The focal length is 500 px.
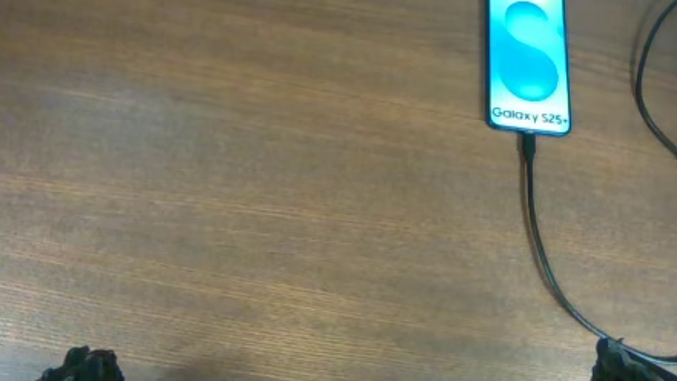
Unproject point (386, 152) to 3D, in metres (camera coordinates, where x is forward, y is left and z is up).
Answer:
(0.407, -0.039, 0.030)

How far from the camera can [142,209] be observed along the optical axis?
14.67 inches

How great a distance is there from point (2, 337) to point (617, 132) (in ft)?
1.672

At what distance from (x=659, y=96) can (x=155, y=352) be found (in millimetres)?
485

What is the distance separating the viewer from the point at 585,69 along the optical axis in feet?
1.482

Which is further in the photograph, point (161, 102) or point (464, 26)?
point (464, 26)

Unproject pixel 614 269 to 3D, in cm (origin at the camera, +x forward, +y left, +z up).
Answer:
(40.0, -23.0, -6.6)

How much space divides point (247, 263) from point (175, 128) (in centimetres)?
12.0

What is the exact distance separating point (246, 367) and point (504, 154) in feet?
0.874

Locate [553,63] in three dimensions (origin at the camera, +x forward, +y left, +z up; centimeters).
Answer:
(44.1, -19.4, 11.4)

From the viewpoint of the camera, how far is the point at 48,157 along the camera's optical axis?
376 millimetres

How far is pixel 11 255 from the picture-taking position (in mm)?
354

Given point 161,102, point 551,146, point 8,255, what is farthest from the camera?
point 551,146

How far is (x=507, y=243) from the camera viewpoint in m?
0.396

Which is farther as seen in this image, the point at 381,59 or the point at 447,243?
the point at 381,59

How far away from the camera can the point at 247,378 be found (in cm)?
34.8

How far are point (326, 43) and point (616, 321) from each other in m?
0.332

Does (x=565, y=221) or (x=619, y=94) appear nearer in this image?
(x=565, y=221)

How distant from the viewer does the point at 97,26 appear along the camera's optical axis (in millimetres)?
410

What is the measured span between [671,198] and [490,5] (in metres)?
0.237

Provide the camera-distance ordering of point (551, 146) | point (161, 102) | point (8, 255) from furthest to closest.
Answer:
point (551, 146), point (161, 102), point (8, 255)

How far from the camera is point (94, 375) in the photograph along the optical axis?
0.088 m

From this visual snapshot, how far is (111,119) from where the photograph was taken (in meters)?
0.390
